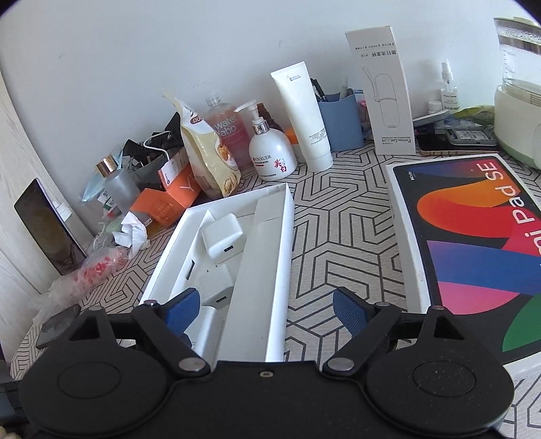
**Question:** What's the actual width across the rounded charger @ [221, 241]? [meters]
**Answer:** 0.052 m or so.

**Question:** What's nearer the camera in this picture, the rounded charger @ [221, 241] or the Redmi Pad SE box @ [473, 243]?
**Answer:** The Redmi Pad SE box, by the look of it.

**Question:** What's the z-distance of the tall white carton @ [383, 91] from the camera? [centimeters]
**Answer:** The camera is 30.5 cm from the tall white carton @ [383, 91].

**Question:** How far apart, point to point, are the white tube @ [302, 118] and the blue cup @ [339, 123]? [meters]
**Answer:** It's about 0.089 m.

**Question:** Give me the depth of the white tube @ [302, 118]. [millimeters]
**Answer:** The white tube @ [302, 118] sits about 357 mm away.

